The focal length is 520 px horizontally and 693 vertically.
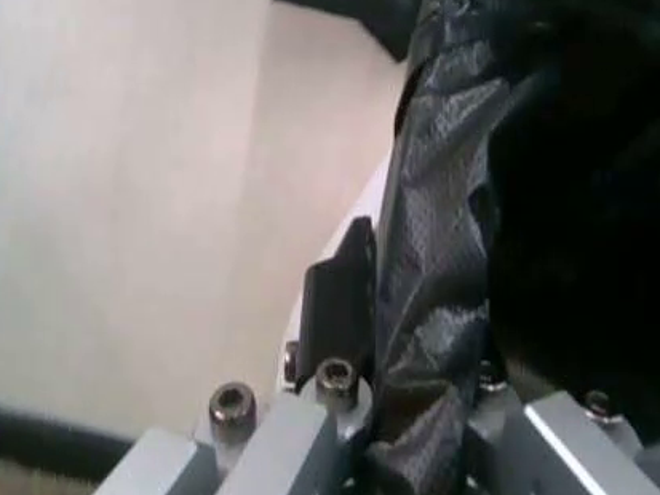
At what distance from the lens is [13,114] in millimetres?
362

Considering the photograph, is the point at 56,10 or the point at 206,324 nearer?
the point at 56,10

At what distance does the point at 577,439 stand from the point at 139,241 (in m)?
0.383

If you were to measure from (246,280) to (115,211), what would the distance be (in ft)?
0.358

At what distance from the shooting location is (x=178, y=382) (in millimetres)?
474

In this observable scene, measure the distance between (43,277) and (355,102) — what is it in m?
0.274

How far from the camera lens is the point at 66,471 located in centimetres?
49.5

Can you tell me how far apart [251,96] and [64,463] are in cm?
33.4

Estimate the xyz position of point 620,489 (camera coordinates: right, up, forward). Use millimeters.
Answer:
(39, -24, 68)

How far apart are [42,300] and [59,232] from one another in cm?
5.7

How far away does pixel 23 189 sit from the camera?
38.7 centimetres

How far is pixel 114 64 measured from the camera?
1.150 ft

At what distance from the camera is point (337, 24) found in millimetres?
346

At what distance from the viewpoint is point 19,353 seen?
451 mm

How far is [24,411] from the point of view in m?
0.479

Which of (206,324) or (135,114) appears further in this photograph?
(206,324)

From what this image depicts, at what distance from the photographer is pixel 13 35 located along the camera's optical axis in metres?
0.340

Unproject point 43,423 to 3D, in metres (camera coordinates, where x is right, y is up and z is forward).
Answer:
(-0.267, -0.124, 0.482)

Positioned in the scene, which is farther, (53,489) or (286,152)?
(53,489)

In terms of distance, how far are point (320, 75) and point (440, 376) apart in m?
0.290

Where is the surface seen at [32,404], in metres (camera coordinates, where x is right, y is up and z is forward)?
(-0.275, -0.109, 0.477)
